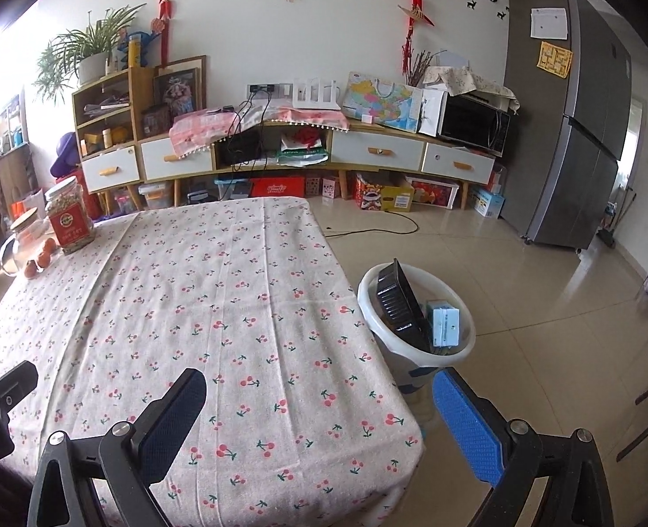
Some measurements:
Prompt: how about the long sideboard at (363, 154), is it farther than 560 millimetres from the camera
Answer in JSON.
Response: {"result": true}

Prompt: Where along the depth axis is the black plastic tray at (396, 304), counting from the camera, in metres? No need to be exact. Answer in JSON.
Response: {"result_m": 0.31}

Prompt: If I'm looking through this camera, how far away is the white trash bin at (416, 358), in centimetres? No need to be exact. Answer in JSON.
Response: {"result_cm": 29}

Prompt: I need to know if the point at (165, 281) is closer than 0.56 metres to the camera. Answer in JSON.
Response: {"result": true}

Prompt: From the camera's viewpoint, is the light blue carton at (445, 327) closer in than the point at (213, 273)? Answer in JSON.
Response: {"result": true}

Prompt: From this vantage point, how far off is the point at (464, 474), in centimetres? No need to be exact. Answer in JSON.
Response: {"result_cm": 39}

